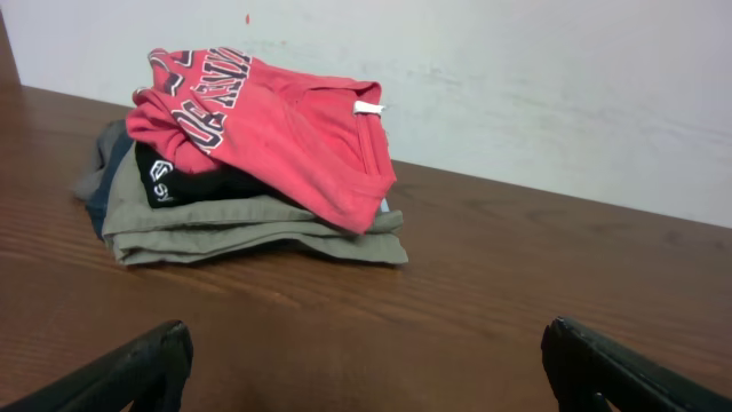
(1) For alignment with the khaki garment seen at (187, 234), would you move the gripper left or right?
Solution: left
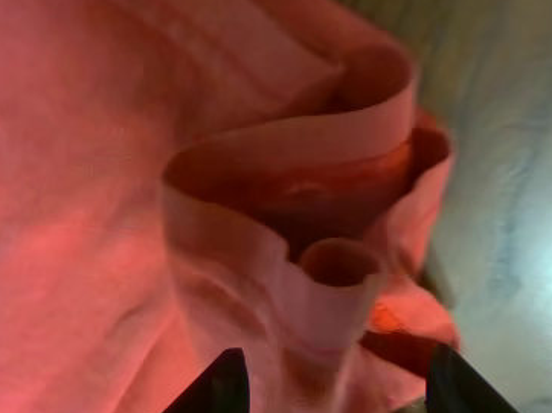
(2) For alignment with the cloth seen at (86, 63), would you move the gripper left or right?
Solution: left
